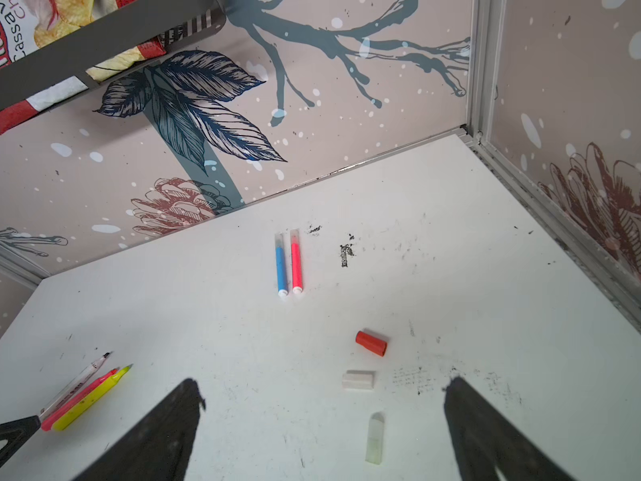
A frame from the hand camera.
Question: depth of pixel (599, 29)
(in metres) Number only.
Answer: 0.290

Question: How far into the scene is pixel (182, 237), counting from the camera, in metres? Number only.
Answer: 0.656

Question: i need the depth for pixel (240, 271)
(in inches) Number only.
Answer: 20.4

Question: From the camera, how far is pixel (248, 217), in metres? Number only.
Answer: 0.621

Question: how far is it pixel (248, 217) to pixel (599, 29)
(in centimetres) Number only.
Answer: 60.1

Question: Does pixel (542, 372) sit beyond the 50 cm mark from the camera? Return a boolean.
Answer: False

